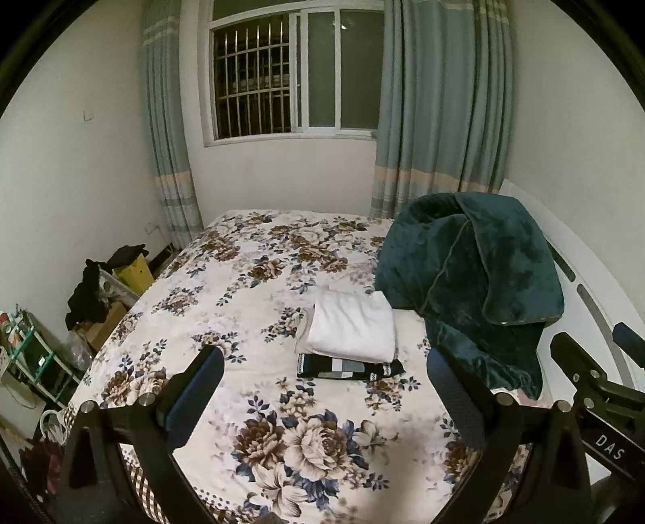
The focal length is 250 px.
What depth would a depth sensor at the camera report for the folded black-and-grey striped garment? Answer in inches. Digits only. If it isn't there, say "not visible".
27.2
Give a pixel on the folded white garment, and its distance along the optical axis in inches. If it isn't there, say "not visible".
(352, 327), 26.6 inches
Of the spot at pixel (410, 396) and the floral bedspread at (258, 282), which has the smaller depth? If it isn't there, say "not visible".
spot at pixel (410, 396)
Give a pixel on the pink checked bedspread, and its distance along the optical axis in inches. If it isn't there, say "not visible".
not visible
